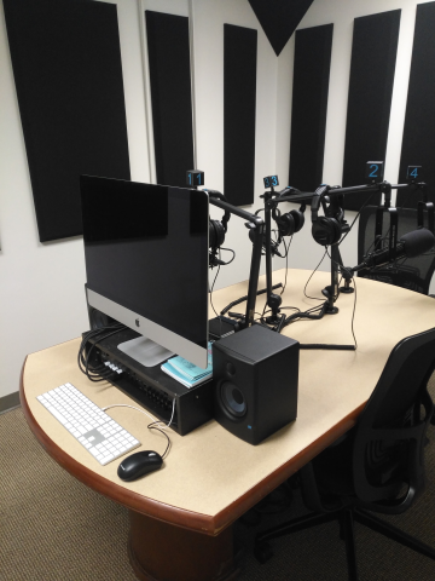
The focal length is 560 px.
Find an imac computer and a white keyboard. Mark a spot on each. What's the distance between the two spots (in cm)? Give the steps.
Imac computer: pixel (150, 265), depth ~ 160.3 cm
White keyboard: pixel (88, 424), depth ~ 155.8 cm
Difference across the image ~ 47.5 cm
Depth difference = 160.3 - 155.8 = 4.5 cm
Straight-line distance = sqrt(difference across the image**2 + depth difference**2) = sqrt(47.5**2 + 4.5**2) = 47.7 cm
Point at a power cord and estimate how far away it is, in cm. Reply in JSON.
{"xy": [86, 355], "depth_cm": 184.7}
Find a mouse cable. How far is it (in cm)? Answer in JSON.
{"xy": [152, 424], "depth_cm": 156.3}
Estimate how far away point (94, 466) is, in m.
1.418
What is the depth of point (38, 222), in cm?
276.6
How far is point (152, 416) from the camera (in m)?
1.596
